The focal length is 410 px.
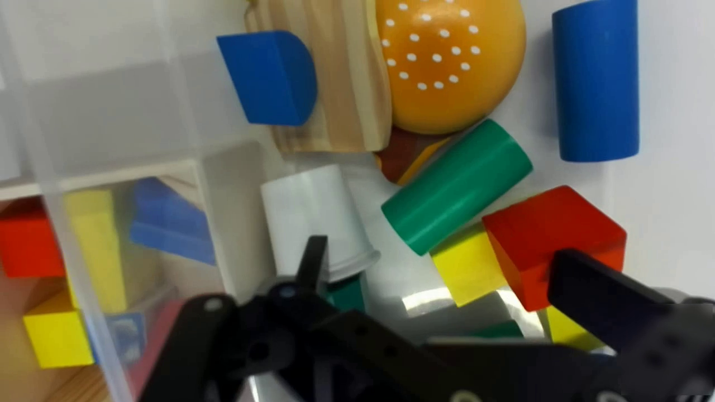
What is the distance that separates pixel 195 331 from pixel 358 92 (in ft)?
0.342

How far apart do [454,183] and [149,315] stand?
16.0 centimetres

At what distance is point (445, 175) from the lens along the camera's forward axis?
165 millimetres

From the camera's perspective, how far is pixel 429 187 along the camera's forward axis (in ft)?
0.547

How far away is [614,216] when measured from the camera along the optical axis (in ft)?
0.659

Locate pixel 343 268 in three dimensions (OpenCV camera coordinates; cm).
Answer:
(-0.7, 2.7, 16.9)

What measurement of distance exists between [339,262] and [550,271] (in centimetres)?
8.1

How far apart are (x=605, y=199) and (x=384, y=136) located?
117mm

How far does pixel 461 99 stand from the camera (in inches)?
6.23

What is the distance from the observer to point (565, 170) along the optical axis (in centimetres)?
19.8

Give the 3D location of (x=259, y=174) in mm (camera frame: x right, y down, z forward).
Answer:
(-50, -14, 202)

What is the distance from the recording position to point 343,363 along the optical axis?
0.285 ft

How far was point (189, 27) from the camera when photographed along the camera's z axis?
0.195 metres

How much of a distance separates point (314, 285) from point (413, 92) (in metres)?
0.083

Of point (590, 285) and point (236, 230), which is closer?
point (590, 285)

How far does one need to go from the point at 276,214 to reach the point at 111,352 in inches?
3.06

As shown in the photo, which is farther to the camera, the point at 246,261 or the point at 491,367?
the point at 246,261

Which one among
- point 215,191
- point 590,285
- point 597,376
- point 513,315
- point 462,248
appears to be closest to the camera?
point 597,376

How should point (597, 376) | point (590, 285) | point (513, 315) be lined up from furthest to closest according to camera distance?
point (513, 315) → point (590, 285) → point (597, 376)

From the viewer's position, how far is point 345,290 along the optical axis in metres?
0.177

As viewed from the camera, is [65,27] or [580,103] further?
[65,27]

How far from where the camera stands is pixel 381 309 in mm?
223

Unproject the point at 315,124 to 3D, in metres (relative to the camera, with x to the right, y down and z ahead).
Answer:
(-0.019, -0.033, 0.175)
